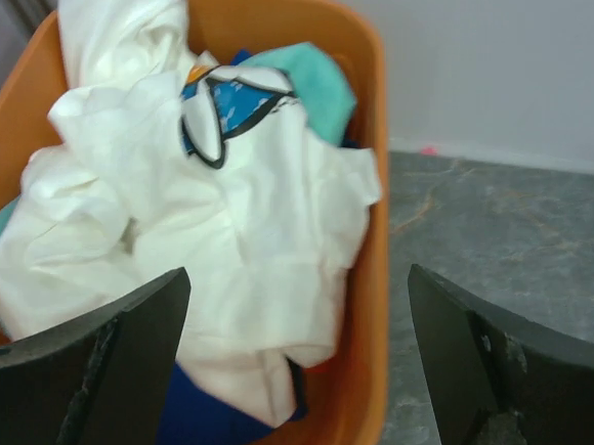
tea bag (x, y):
tea bag not visible
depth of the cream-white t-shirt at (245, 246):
276 mm
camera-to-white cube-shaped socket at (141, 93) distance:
white cube-shaped socket not found
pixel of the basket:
(376, 225)
